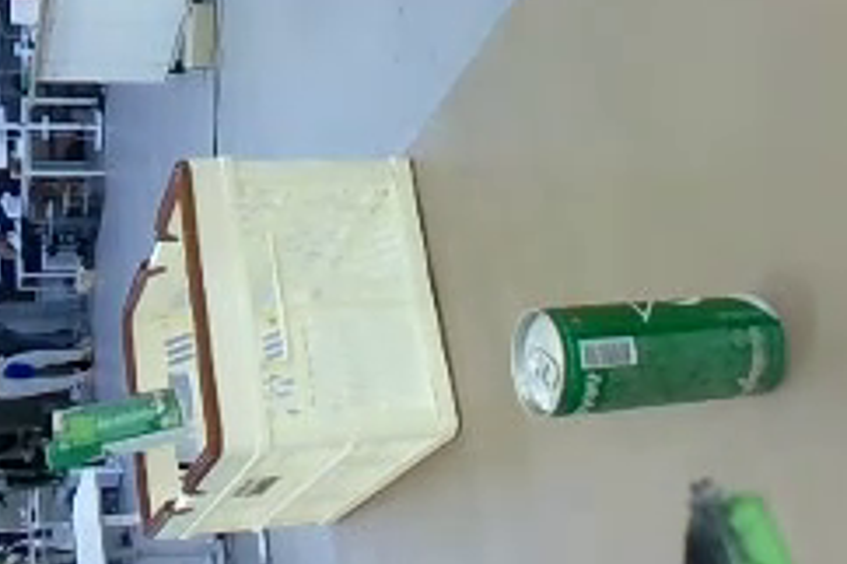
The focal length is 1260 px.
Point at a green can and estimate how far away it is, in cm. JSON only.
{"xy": [593, 359], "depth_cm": 56.9}
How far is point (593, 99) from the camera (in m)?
0.789
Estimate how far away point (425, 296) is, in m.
1.040
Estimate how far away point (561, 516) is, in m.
0.839
